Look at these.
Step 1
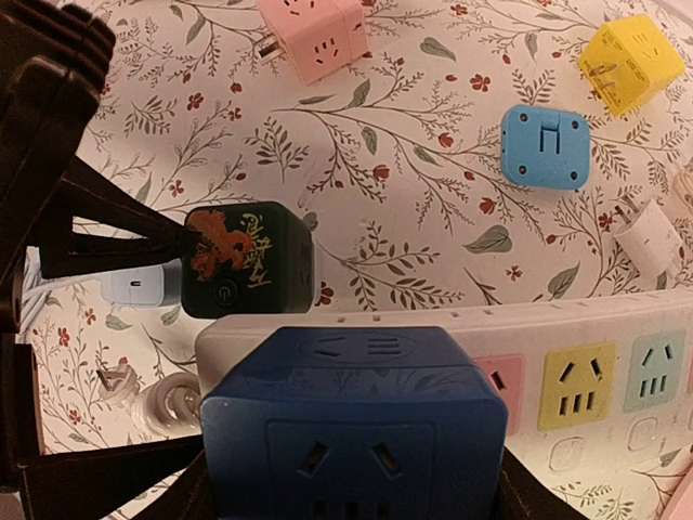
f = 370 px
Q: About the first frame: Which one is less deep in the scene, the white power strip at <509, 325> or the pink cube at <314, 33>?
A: white power strip
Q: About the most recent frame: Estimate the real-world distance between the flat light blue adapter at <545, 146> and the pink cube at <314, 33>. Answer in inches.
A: 6.8
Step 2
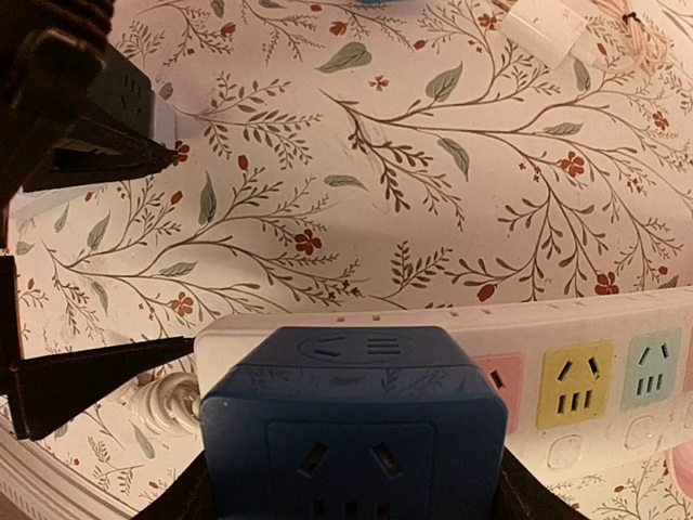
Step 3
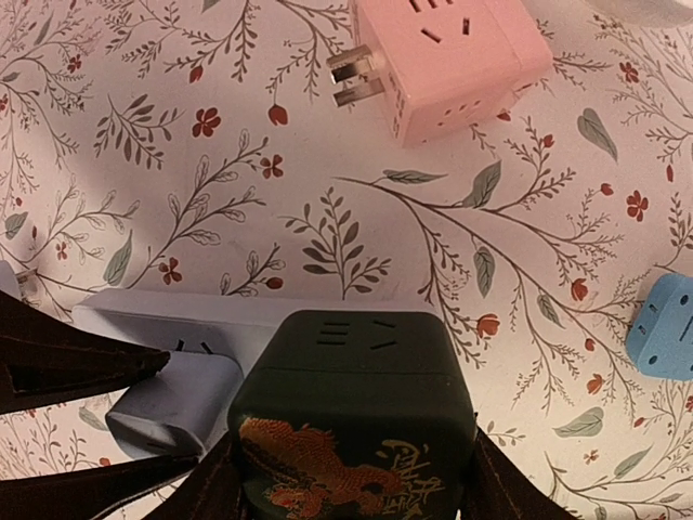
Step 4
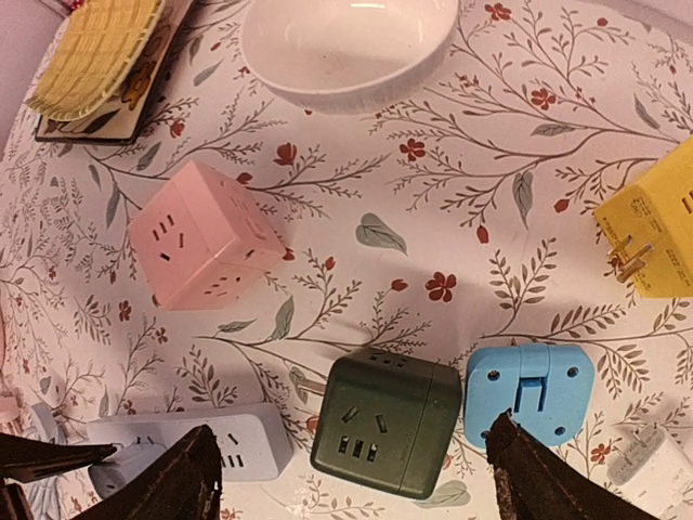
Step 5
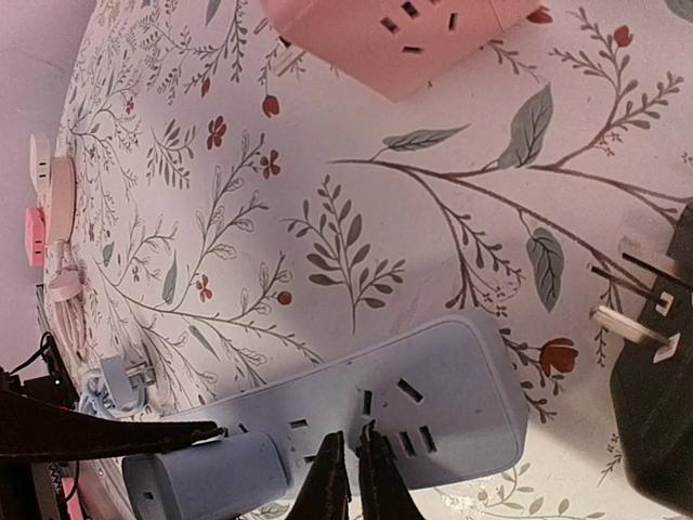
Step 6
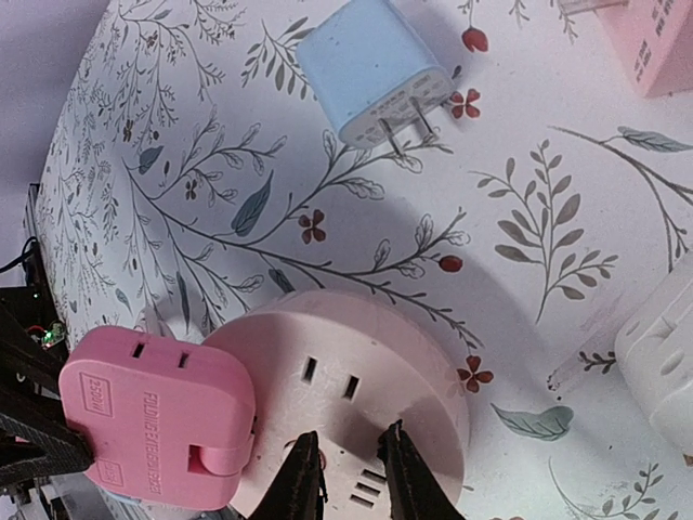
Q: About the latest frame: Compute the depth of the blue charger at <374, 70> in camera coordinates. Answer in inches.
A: 4.1
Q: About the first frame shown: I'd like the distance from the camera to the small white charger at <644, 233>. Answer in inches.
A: 7.8
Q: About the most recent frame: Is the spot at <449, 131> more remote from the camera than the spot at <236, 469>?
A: yes
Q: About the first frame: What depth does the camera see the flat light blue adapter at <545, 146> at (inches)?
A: 8.6
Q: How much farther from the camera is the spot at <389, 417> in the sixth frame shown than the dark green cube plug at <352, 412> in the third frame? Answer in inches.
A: 1.0
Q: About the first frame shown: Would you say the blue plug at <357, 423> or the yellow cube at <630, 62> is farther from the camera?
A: yellow cube
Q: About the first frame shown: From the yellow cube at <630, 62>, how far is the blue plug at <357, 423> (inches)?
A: 11.5
